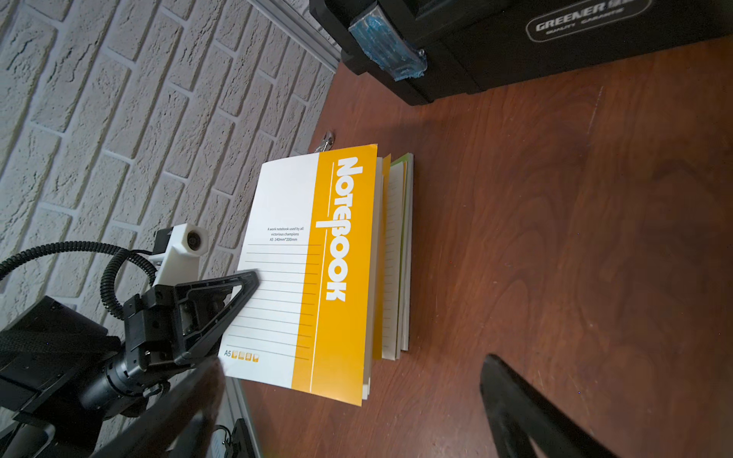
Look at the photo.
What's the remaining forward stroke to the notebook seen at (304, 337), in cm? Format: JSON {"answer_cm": 9.3}
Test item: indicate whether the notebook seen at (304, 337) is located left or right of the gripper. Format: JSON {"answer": "left"}
